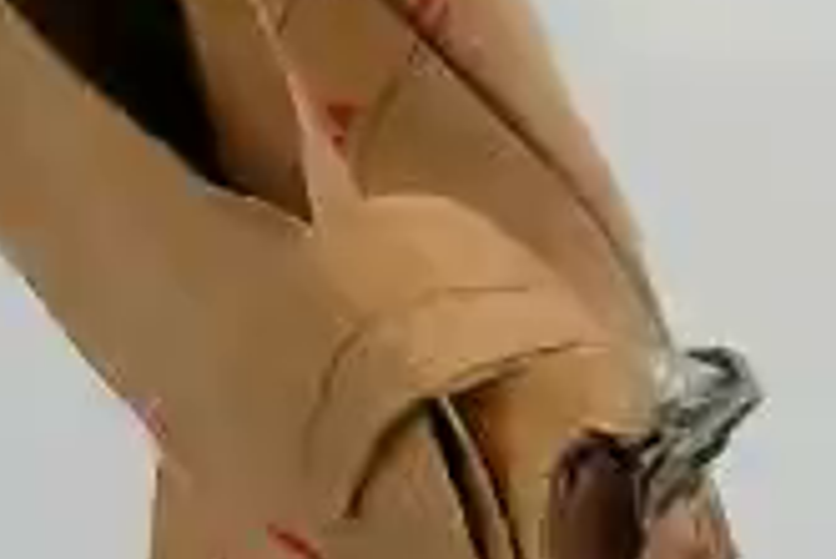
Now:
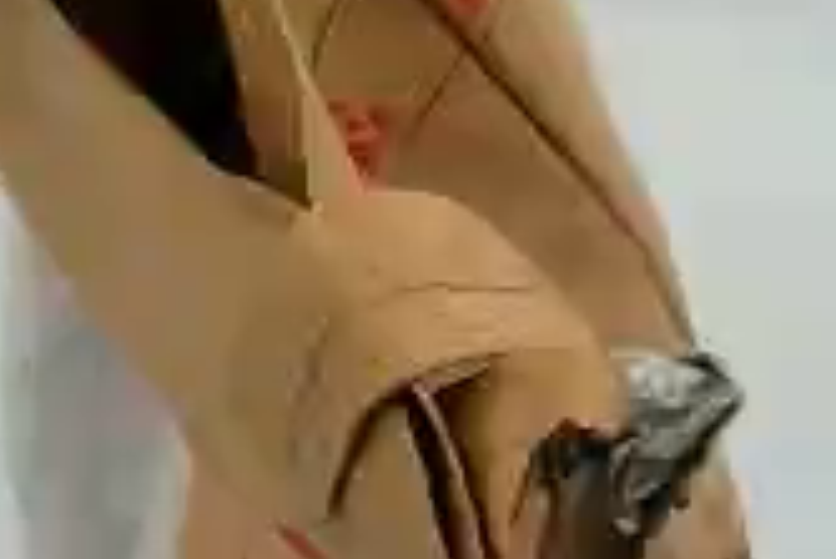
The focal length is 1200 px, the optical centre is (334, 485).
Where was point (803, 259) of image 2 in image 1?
[791, 135]
